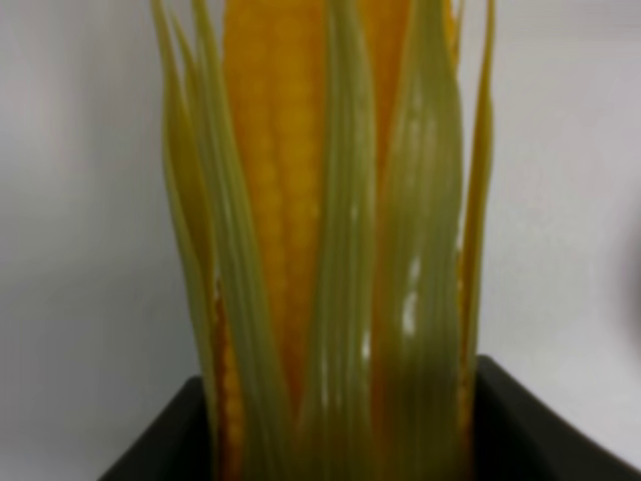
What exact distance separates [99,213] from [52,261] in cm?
1.2

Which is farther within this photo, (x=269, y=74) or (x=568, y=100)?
(x=568, y=100)

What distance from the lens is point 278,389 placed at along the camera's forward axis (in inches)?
3.28

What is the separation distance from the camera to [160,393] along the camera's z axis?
11.3cm

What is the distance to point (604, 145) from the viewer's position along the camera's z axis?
119 mm

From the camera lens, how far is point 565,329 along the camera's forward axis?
0.12 metres

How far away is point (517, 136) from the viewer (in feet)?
0.39

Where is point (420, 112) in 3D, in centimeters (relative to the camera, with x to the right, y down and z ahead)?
(1.3, -1.8, 8.5)

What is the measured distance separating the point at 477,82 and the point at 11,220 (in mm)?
90

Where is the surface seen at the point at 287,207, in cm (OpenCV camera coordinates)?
(-0.5, -0.5, 8.3)

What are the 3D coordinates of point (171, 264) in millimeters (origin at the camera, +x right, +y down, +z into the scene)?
(-29, 4, 114)

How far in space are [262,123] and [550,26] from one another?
0.07m

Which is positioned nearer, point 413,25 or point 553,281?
point 413,25

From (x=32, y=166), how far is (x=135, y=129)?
0.02 m

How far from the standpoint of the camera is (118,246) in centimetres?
11.3

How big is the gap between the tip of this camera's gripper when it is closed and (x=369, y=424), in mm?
40

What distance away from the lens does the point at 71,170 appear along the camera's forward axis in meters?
0.11

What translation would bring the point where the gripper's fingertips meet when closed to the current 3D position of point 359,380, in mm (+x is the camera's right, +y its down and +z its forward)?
(1, -12, -41)

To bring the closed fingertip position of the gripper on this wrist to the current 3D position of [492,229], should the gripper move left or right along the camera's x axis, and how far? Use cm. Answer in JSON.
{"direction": "right", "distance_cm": 2.9}

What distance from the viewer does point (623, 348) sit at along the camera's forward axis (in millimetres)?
121

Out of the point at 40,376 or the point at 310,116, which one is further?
the point at 40,376

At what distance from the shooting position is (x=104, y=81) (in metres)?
0.11

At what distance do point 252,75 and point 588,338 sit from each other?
8.3 cm
